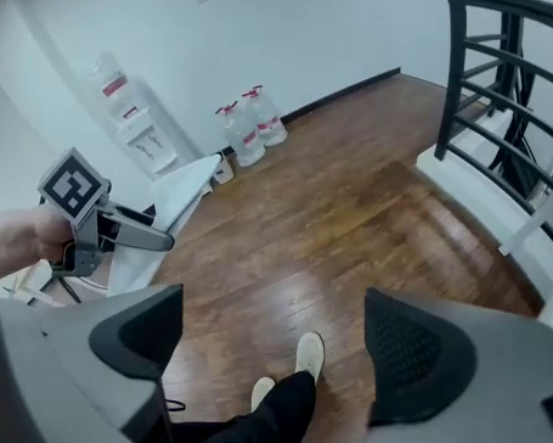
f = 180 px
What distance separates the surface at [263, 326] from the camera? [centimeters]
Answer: around 91.6 cm
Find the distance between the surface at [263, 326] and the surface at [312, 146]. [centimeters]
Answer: around 146.9 cm
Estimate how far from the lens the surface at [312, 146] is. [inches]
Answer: around 62.2 in
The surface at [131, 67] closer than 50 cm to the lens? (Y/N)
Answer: N
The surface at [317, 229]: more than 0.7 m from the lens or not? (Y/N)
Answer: Y
